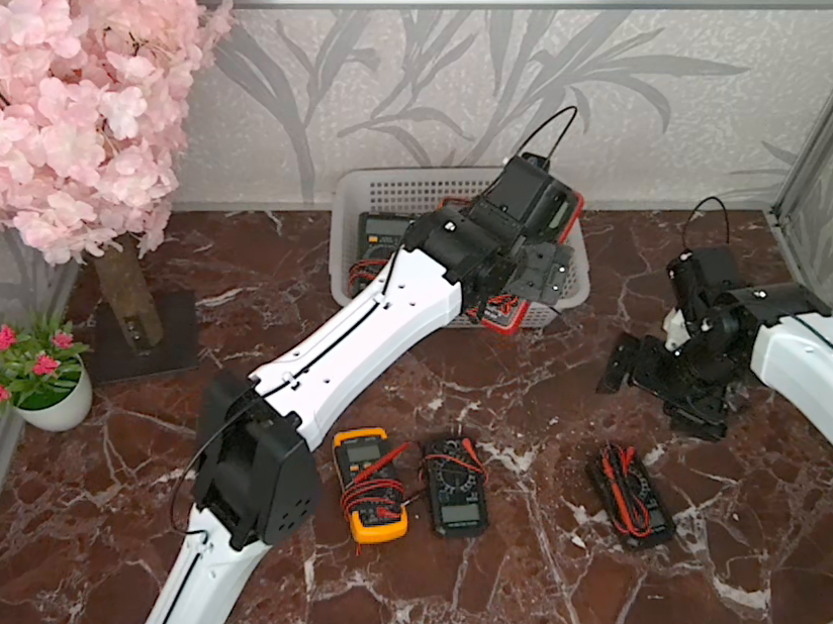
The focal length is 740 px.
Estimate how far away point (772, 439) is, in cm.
97.0
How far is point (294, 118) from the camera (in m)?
1.14
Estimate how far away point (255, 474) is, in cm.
53.9
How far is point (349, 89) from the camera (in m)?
1.11
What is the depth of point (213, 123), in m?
1.15
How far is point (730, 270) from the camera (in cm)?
71.4
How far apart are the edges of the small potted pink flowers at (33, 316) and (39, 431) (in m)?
0.15
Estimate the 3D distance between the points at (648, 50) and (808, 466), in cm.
59.9
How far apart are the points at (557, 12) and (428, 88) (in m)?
0.21
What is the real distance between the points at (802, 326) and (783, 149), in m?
0.72
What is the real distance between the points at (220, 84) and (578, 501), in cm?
75.9
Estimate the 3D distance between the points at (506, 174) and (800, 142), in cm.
74.8
